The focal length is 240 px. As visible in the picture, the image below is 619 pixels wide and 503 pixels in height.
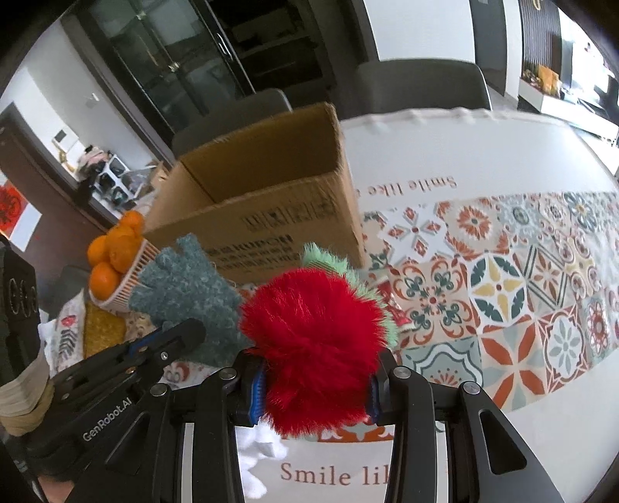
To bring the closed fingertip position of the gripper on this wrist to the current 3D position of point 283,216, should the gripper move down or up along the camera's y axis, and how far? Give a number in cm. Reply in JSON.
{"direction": "up", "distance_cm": 7.8}

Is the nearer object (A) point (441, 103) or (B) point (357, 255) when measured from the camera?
(B) point (357, 255)

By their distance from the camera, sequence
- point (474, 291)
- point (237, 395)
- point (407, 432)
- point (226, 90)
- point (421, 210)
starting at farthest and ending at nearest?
point (226, 90), point (421, 210), point (474, 291), point (237, 395), point (407, 432)

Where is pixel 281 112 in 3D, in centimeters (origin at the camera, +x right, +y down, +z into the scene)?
(-7.2, -35.7, 46.8)

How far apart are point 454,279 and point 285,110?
49.2 centimetres

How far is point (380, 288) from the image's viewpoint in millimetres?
269

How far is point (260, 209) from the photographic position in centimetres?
18.7

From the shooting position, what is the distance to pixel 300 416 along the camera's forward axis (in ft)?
0.267

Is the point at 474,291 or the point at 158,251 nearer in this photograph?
the point at 474,291

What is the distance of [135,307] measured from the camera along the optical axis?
13.9cm

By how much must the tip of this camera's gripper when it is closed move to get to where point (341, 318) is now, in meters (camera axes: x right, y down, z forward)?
(0.010, -0.016, -0.038)

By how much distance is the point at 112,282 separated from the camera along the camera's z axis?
319 millimetres

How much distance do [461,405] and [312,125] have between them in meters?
0.296

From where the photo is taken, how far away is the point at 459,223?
0.897 ft

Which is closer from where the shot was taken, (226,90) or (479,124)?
(479,124)

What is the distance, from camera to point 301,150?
28.6 centimetres

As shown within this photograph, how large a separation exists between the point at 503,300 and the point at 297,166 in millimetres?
317

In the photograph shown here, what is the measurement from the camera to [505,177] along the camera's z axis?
280 mm

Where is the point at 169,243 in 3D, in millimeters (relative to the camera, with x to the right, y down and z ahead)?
(-158, -25, 228)

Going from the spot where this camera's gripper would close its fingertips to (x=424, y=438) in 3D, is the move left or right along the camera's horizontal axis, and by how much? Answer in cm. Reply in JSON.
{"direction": "right", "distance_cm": 2.9}

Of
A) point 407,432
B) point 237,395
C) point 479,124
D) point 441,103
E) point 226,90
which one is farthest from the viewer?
point 226,90

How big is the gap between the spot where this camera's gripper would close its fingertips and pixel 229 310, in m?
0.069

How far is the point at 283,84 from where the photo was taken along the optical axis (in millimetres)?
2385

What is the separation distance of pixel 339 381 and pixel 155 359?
0.313 feet

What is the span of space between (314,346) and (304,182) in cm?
11.9

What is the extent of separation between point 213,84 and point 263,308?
1.539m

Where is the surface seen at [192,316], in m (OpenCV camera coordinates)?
(-0.086, 0.036, 0.152)
